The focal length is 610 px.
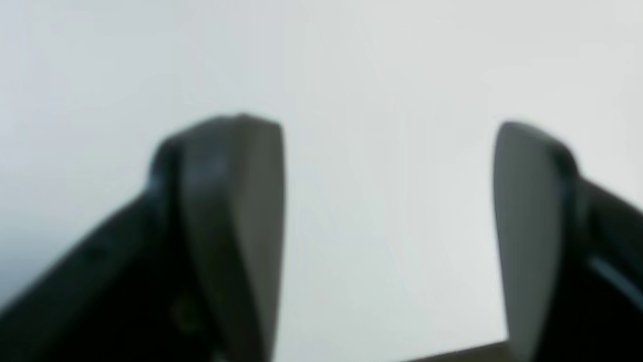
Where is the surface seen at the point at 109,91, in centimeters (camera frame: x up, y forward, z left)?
(2.7, 19.3, 6.3)

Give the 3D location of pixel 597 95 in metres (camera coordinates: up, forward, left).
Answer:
(0.031, 0.216, -0.102)

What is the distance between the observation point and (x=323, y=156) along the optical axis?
0.196 meters

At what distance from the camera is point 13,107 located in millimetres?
188

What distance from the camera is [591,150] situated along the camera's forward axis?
0.210 metres

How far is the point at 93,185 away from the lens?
7.30 inches

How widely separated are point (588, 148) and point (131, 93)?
0.508 ft

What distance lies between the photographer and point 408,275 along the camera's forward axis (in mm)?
190

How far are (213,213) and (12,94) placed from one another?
13.4 centimetres

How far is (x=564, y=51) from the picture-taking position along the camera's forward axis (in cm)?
21.9

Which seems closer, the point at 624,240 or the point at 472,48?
the point at 624,240

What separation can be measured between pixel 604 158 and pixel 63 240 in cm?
17.9

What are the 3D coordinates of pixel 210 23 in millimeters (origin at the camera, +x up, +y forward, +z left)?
(50, 203, 35)

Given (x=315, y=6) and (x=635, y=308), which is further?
(x=315, y=6)

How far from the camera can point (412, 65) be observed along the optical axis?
0.685 ft

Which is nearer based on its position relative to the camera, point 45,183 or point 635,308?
point 635,308

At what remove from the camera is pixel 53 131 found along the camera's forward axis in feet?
0.617

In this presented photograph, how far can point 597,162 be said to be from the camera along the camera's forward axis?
0.687 ft

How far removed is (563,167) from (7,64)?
16.9cm

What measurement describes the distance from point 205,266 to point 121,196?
0.111 meters

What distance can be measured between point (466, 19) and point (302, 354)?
12.9 centimetres
